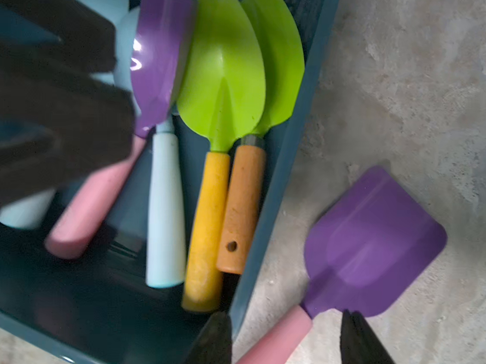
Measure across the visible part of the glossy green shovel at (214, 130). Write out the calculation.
Physical size ≈ 17.3 cm
Endpoints: (186, 271), (240, 4)
Size in pixels = √((240 - 186)² + (271 - 4)²) = 272 px
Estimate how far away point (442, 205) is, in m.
0.20
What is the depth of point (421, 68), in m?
0.21
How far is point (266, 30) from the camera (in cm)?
20.6
